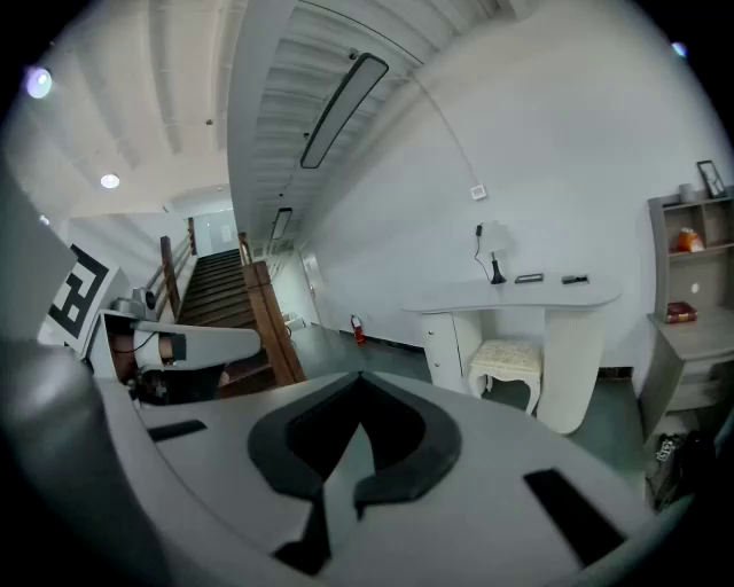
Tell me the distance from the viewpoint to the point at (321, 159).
Roughly 148.9cm.
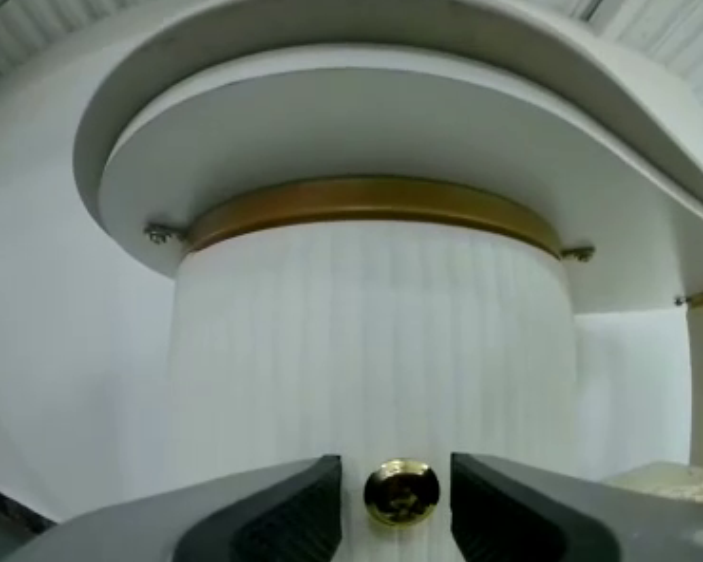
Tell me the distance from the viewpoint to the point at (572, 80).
Roughly 8.7cm.
